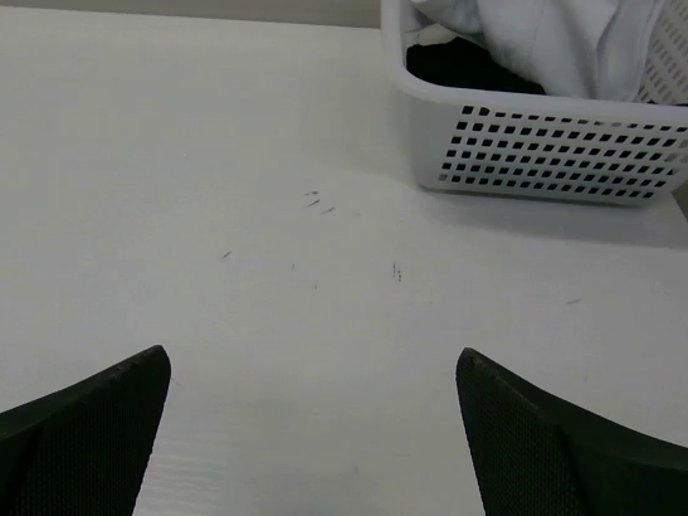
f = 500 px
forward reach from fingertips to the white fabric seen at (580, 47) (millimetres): 319
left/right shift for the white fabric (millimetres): right by 201
